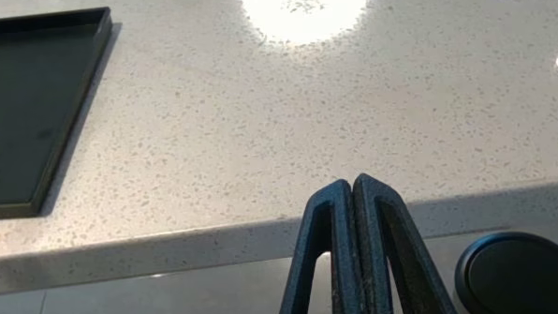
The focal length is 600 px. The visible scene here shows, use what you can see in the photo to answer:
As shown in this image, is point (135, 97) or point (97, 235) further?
point (135, 97)

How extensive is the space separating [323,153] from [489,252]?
641 millimetres

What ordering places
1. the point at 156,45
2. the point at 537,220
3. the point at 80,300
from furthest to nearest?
the point at 80,300, the point at 156,45, the point at 537,220

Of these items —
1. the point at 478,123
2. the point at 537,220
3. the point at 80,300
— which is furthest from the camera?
the point at 80,300

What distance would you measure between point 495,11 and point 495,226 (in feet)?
0.700

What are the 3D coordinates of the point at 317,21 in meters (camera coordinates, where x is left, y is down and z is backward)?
(-0.035, -0.117, -0.541)

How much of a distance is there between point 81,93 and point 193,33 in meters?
0.118

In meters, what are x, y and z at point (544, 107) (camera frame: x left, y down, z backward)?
(-0.189, -0.035, -0.424)

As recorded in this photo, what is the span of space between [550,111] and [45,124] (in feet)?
1.242

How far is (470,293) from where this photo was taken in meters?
0.905

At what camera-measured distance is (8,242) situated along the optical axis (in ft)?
1.305

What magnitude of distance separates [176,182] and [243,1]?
23.4 cm

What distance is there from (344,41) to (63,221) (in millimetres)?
266

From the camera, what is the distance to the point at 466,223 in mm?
386

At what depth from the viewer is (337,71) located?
485 millimetres

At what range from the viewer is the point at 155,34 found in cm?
56.4

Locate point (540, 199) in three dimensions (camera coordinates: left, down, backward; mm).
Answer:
(-169, 27, -378)

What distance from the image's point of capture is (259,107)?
466mm

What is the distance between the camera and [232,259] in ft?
1.300

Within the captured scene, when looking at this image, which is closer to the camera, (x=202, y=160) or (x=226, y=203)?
(x=226, y=203)

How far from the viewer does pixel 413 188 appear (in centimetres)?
38.5

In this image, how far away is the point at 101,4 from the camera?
617 millimetres

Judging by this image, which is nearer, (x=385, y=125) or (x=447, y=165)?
(x=447, y=165)
